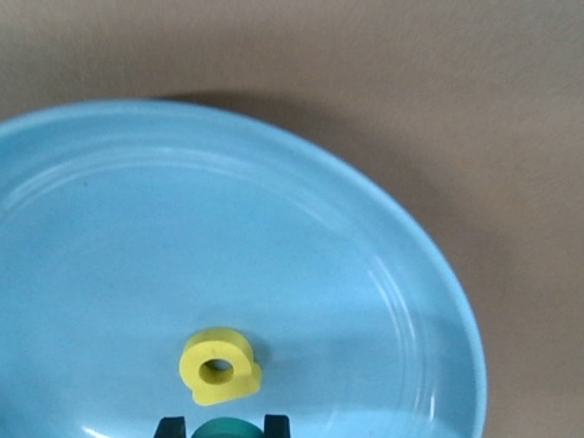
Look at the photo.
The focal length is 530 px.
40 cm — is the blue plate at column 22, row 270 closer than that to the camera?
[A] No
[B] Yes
[B]
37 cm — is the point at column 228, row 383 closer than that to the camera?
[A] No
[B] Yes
[B]
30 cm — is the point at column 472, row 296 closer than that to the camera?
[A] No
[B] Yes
[B]
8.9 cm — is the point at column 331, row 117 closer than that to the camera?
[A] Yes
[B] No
[B]
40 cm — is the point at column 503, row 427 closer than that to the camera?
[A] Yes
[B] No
[A]
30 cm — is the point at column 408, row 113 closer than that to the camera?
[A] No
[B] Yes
[B]
